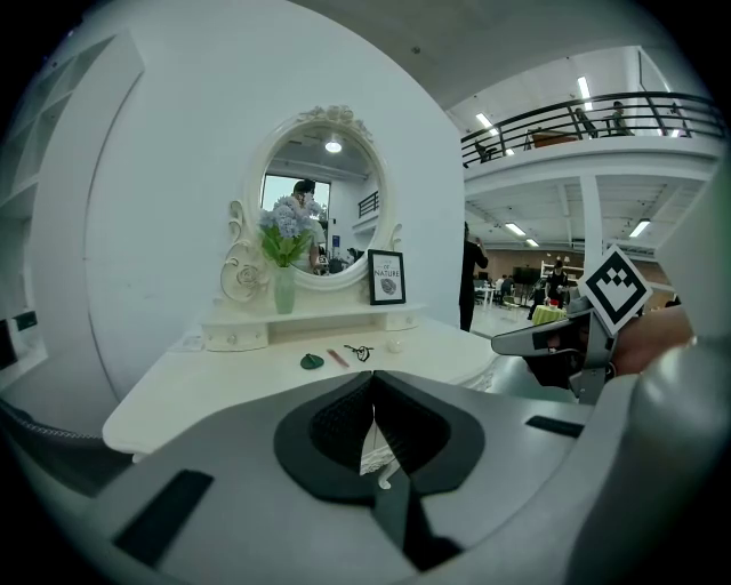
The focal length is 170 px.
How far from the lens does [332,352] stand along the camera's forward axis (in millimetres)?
441

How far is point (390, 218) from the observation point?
661 mm

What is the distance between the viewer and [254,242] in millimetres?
455

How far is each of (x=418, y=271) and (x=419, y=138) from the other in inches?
28.22

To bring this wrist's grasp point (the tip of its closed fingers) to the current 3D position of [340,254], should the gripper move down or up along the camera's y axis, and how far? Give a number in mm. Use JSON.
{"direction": "up", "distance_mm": 198}

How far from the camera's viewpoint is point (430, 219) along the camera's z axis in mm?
817

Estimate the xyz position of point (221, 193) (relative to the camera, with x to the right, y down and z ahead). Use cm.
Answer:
(-46.7, -31.0, 41.2)

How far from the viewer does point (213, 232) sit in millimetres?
429

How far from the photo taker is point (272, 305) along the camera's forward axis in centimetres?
51.6

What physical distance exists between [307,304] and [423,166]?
33.85 inches

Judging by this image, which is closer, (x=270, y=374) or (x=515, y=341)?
(x=515, y=341)

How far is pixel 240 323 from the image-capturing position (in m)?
0.362

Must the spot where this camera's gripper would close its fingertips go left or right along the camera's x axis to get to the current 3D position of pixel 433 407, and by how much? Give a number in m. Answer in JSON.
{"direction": "right", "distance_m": 0.021}

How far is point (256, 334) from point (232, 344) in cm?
6.7

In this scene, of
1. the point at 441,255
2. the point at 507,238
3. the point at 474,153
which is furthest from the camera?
the point at 507,238

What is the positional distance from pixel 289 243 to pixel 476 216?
439.6 cm

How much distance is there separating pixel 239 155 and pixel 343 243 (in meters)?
0.494

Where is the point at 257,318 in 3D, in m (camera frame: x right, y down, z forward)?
(-0.280, 0.071, 0.397)

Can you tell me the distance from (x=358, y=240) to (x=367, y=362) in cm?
49.3

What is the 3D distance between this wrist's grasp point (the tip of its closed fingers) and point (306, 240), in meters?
0.403

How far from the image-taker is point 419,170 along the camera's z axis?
74.0cm

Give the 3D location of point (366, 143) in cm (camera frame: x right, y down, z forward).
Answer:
(-0.4, -58.0, 56.1)

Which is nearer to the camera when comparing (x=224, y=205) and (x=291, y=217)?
(x=291, y=217)

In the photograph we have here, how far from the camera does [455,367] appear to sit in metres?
0.385

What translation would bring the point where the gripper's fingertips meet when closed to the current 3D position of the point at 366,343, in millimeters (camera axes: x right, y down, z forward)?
(-11, 107, 397)

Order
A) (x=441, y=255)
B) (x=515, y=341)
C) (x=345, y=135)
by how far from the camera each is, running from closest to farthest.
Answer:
(x=515, y=341) → (x=345, y=135) → (x=441, y=255)
